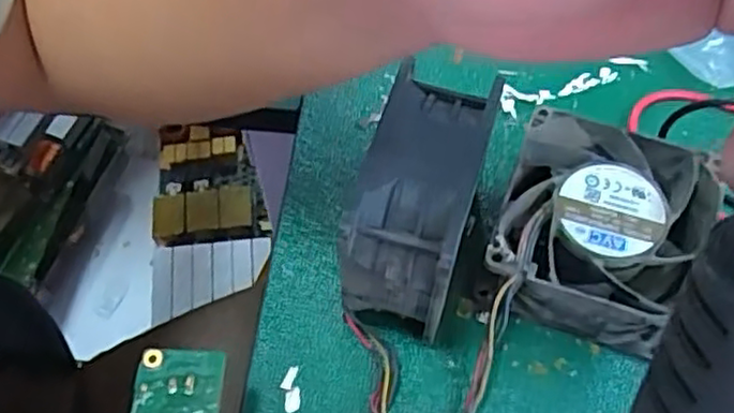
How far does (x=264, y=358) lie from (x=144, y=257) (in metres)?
0.70

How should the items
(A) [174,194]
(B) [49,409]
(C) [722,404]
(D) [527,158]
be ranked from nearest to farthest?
(C) [722,404] → (D) [527,158] → (B) [49,409] → (A) [174,194]

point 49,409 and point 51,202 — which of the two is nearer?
point 49,409

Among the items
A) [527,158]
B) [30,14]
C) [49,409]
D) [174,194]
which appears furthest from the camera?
[174,194]

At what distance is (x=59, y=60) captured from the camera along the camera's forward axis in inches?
10.99

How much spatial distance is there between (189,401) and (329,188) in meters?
0.12

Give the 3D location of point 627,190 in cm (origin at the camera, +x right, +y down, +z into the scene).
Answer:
(10.2, -0.6, 28.9)

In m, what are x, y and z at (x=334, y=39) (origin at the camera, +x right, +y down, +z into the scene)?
(-0.008, -0.044, 0.192)

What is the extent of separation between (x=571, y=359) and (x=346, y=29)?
17.8cm

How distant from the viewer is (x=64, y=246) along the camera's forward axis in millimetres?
891

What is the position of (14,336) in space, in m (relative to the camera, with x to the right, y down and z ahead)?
(-0.235, 0.086, 0.478)

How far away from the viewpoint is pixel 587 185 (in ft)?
0.95

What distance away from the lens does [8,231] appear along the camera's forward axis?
846mm

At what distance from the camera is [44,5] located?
0.27m

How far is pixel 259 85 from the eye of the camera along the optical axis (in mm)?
240

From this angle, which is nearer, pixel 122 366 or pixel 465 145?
pixel 465 145

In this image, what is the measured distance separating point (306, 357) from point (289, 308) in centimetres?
2.3

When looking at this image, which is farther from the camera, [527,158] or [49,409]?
[49,409]

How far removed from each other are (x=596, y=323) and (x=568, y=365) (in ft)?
0.08

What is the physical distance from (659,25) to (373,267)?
0.13m

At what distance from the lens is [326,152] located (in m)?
0.35

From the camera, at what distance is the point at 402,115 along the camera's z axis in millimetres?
257

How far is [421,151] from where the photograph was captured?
9.70 inches
